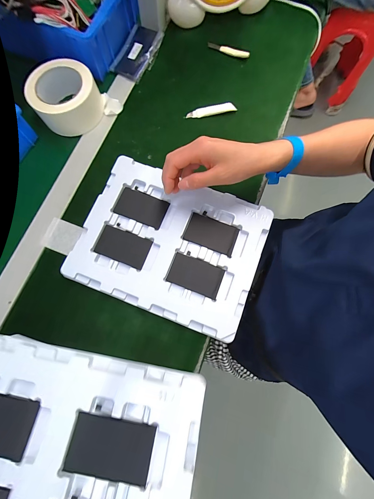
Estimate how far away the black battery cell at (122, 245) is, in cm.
35.1
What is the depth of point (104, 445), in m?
0.216
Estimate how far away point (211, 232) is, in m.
0.354
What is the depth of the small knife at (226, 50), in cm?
44.8
